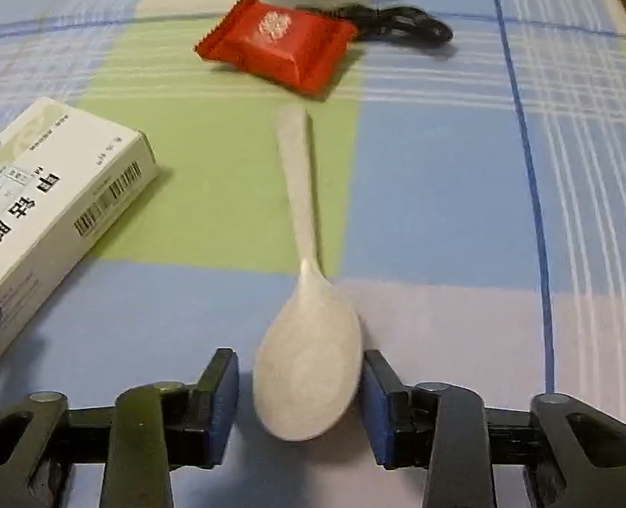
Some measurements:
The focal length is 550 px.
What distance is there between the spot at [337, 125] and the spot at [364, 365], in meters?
0.141m

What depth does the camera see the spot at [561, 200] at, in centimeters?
20.9cm

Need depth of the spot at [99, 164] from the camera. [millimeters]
203mm

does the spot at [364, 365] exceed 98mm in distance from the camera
yes

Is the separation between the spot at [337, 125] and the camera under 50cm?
yes

